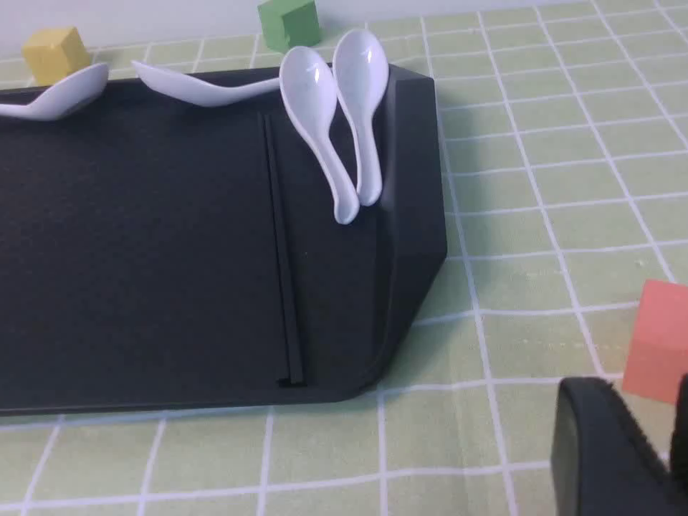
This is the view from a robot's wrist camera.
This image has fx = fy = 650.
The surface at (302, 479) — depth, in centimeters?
26.0
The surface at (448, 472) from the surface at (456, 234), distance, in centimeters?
14.1
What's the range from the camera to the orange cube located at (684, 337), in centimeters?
24.4
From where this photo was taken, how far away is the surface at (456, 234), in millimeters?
352
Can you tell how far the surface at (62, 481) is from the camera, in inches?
10.9
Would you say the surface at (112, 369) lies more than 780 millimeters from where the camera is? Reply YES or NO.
NO
